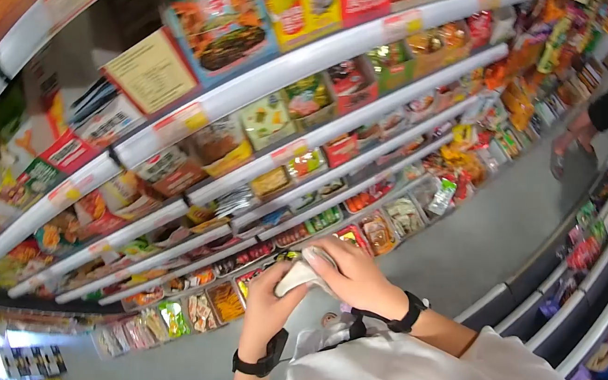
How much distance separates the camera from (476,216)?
1283 millimetres

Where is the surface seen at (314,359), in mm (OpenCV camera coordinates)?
(13, 251, 366)

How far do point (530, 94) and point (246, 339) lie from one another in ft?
6.02

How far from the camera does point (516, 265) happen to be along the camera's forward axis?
1.21 metres

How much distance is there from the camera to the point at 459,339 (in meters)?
0.32

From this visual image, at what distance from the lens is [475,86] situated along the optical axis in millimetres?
726

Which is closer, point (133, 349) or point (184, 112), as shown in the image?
point (184, 112)

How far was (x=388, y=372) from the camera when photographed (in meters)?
0.27

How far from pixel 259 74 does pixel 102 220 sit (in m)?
0.44

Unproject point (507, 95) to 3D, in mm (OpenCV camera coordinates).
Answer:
(1155, -499, 1246)

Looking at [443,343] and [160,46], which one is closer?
[160,46]

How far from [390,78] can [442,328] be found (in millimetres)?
439

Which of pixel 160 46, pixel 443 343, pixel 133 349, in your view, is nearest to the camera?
pixel 160 46

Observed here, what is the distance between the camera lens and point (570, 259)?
82.2 cm

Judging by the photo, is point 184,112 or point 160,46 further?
point 184,112

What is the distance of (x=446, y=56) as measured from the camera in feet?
1.71

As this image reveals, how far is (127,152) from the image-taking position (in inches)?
13.08

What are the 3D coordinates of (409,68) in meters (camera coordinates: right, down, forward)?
(0.206, -0.231, 0.489)

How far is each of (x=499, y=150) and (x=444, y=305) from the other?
34.06 inches

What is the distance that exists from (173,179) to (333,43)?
14.24 inches

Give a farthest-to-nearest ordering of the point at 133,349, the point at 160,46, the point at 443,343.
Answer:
1. the point at 133,349
2. the point at 443,343
3. the point at 160,46

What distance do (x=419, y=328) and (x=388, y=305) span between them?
6.6cm

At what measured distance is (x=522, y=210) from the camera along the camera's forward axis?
125.0 cm
